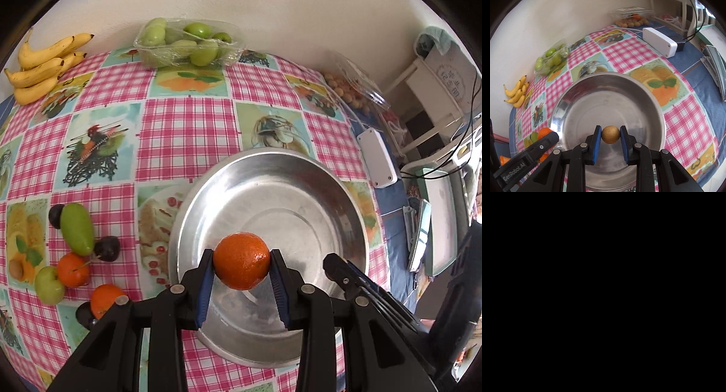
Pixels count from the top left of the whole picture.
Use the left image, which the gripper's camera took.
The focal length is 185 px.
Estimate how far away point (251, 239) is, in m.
0.107
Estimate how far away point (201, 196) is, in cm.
15.8
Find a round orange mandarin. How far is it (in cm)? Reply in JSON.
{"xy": [241, 261], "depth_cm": 9.9}
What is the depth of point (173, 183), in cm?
18.3
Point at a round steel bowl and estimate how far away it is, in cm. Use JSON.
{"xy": [346, 193], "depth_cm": 20.7}
